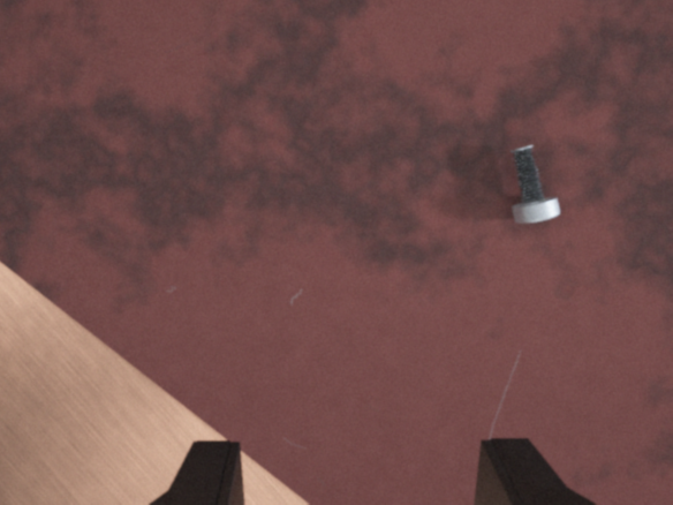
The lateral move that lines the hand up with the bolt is 7 cm to the right.
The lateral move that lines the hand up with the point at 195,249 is 6 cm to the left.
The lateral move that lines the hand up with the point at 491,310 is 6 cm to the right.
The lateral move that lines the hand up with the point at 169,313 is 7 cm to the left.
